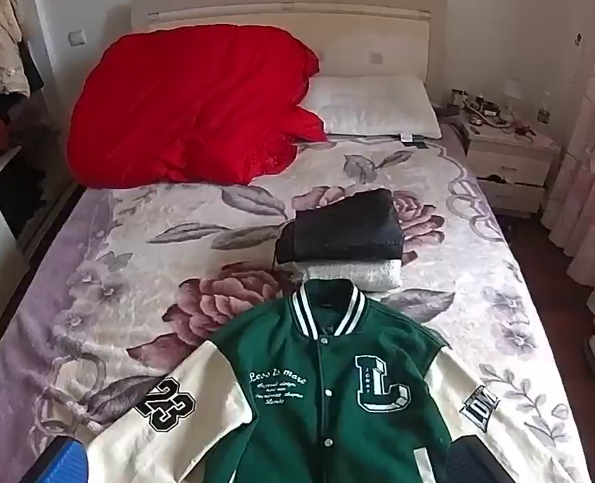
Estimate the distance from the camera to the point at [137, 77]. (Unit: meters) Roughly is fine. Answer in JSON.
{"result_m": 1.4}
Farther one, the point at [554, 247] or the point at [159, 50]? Answer in JSON.
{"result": "point at [554, 247]"}
If you stretched a string from the point at [554, 247] straight to the point at [137, 77], how long would it be? (Unit: meters) Roughly is fine. Answer in JSON.
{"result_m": 2.0}
depth of the point at [301, 163]
(Unit: meters) Roughly is fine. Answer in JSON.
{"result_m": 1.5}
So how far away from us is the point at [196, 287] in this picture? (Unit: meters) Roughly is fine. Answer in JSON.
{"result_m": 1.0}
distance from the point at [159, 50] to the point at [301, 163]? (Unit: meters) Roughly is fine. Answer in JSON.
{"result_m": 0.7}
